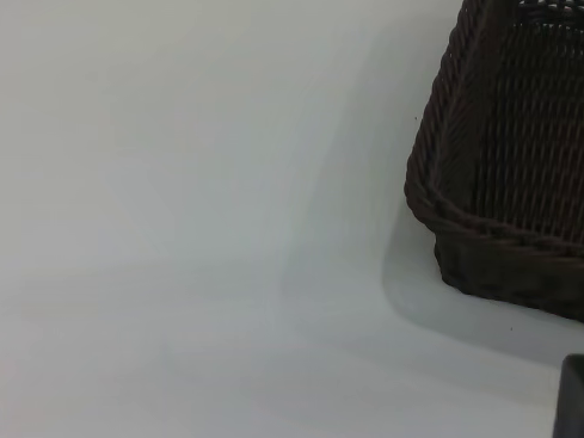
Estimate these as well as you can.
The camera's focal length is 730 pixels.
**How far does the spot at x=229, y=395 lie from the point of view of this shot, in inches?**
17.2 in

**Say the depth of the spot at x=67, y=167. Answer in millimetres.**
534 mm

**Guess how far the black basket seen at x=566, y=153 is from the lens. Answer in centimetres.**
50.9 cm

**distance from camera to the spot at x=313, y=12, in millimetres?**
622 mm

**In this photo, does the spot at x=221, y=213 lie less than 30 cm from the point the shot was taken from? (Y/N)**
N

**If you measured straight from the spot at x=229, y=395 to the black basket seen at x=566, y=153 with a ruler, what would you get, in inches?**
11.2 in

